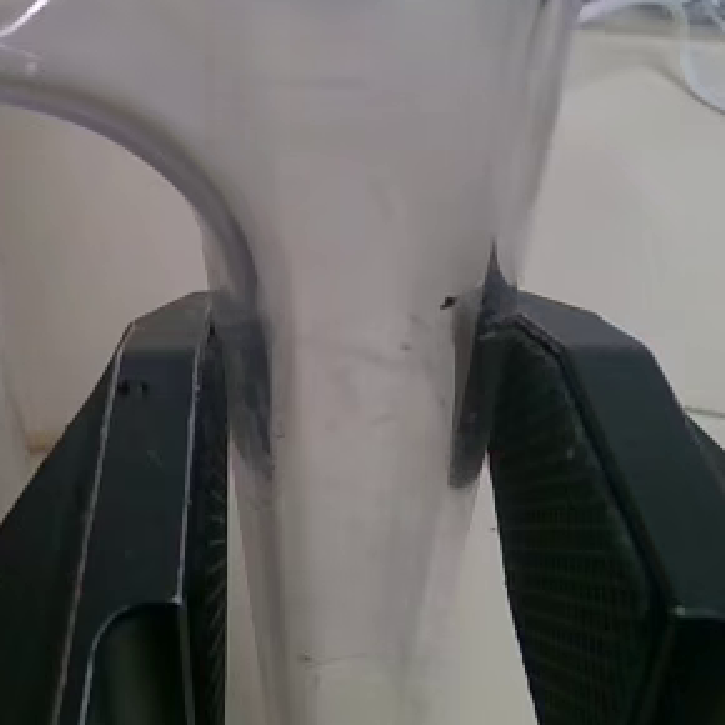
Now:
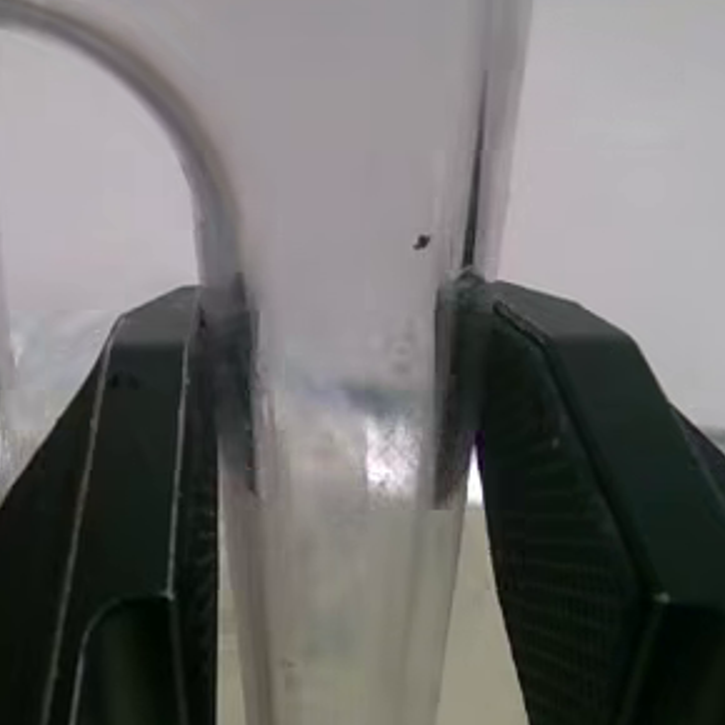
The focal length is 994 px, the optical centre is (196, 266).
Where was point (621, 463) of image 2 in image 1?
on the gripper
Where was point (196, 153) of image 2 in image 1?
moved
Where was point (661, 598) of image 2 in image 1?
on the gripper
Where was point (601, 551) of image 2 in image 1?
on the gripper
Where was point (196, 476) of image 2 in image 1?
on the gripper
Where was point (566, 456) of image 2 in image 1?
on the gripper
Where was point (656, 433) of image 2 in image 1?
on the gripper
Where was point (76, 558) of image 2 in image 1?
on the gripper
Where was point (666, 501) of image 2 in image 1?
on the gripper
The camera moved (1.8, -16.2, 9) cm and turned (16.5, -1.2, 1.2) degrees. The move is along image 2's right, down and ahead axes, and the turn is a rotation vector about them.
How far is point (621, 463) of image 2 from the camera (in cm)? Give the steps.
In image 1: it moves with the camera, so can't triangulate
Depth by eye ≈ 6.5 cm
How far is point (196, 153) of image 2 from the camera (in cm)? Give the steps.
In image 1: it moved, so can't triangulate
Depth by eye ≈ 8.9 cm
